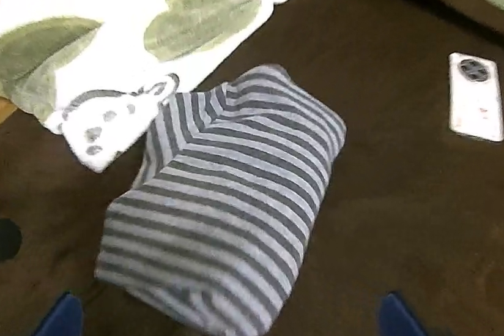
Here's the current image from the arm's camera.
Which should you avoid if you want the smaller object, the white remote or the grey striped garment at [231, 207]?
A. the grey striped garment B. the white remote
A
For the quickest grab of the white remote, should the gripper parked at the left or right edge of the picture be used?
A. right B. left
A
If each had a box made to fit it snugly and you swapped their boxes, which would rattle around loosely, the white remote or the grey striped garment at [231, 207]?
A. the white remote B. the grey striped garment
A
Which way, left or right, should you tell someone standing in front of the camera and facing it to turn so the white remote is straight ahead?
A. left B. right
A
